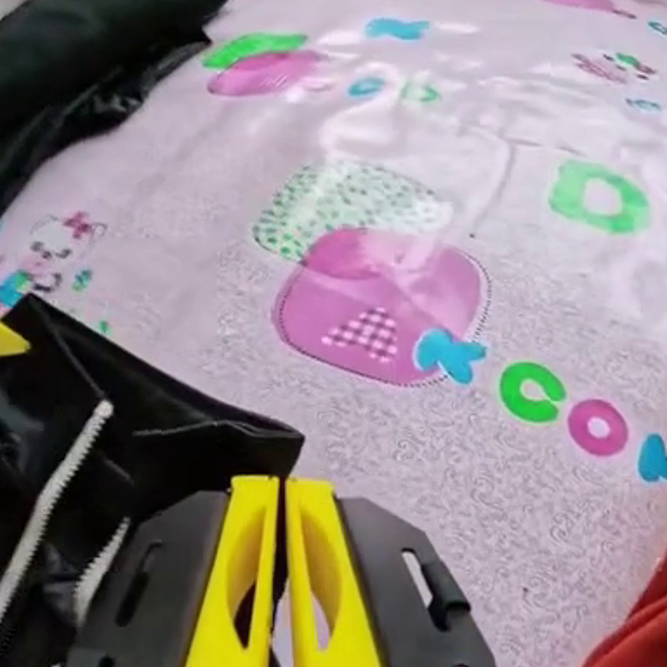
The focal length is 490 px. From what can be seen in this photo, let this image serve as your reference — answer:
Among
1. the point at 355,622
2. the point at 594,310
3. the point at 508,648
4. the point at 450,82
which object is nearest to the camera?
the point at 355,622

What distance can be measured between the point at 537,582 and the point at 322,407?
155mm

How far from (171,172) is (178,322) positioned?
0.651 ft

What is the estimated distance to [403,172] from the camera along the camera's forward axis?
40.8cm

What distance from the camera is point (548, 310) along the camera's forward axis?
312 millimetres

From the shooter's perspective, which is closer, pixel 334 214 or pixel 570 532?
pixel 570 532

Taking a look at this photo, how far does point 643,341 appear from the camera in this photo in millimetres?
293

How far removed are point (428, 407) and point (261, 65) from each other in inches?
19.87

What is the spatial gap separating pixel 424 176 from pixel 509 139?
10.0cm

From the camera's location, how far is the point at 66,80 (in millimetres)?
519

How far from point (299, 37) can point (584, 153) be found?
0.408 metres

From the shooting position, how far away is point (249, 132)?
0.479m

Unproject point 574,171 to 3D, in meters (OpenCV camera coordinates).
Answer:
(0.205, -0.148, 0.396)

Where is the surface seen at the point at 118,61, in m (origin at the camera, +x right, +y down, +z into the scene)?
(-0.260, -0.371, 0.567)

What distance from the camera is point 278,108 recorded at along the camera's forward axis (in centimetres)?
50.2

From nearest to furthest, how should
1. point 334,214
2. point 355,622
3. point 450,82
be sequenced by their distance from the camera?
point 355,622 < point 334,214 < point 450,82

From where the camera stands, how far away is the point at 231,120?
1.644ft

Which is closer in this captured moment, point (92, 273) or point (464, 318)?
point (464, 318)

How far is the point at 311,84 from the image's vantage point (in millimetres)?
526

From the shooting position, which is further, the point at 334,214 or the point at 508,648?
the point at 334,214

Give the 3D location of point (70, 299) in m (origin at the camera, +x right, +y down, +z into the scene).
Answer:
(-0.218, -0.038, 0.377)

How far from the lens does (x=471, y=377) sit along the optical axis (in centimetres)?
28.8

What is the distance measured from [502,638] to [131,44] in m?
0.733
